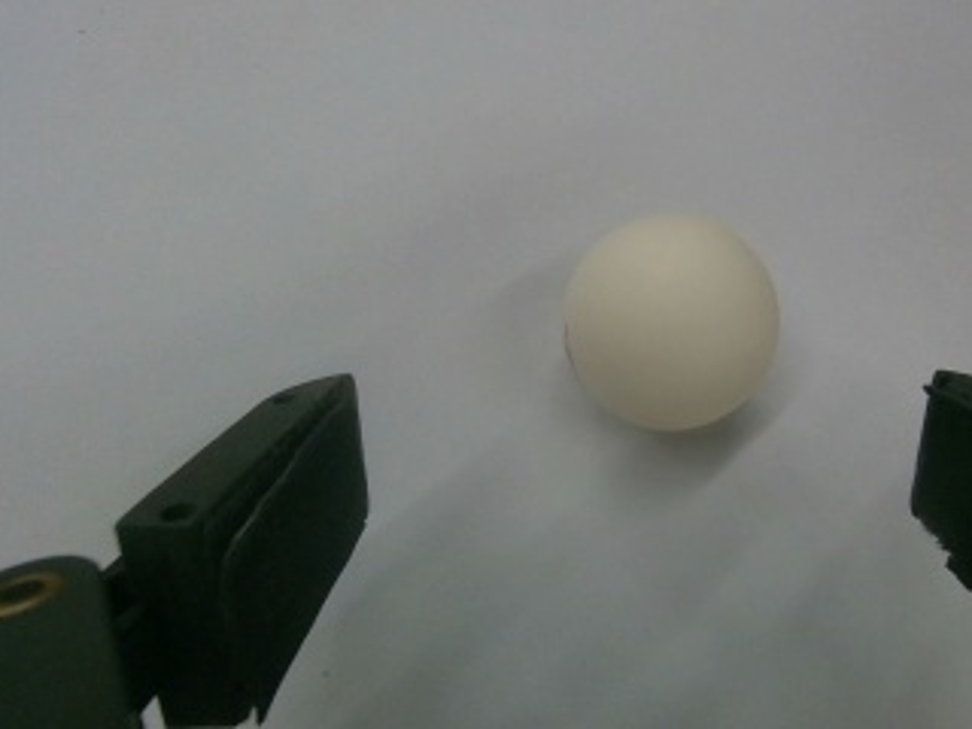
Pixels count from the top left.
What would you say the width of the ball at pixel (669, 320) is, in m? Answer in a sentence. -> The breadth of the ball at pixel (669, 320) is about 0.038 m.
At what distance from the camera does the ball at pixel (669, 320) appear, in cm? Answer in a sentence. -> The ball at pixel (669, 320) appears at a camera distance of 10.9 cm.
